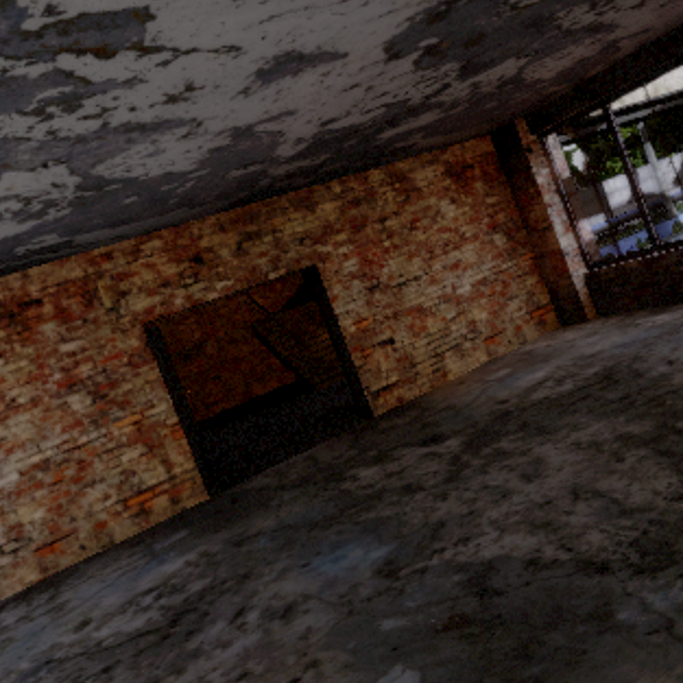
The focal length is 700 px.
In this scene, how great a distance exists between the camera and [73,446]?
781cm

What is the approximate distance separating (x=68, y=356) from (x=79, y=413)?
645mm

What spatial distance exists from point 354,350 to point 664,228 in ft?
111

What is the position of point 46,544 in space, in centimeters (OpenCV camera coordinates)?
(-314, 215, 761)

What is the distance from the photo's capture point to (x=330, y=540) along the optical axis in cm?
533

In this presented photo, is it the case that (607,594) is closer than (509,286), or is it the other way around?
(607,594)

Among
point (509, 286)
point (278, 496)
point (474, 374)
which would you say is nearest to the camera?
point (278, 496)

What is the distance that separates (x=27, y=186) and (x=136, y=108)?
4.13ft

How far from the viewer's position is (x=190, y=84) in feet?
13.6

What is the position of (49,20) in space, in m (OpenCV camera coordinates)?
(-1.22, -1.35, 2.88)

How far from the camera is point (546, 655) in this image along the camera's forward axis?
2.94 m

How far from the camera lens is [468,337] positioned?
10175 mm

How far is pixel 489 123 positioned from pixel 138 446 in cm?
633

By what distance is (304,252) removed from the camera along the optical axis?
363 inches

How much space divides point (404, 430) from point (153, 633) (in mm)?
3811

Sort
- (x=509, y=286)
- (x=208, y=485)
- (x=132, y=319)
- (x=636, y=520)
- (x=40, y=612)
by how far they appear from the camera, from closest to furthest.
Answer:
(x=636, y=520) → (x=40, y=612) → (x=132, y=319) → (x=208, y=485) → (x=509, y=286)

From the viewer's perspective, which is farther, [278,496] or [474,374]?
[474,374]

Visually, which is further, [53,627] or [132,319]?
[132,319]

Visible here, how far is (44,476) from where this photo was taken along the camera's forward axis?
767cm

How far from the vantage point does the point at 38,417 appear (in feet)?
25.2

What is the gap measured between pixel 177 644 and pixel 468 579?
1.94m

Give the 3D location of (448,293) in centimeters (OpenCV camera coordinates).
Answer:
(156, -72, 1011)

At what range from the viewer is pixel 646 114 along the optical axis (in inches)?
730
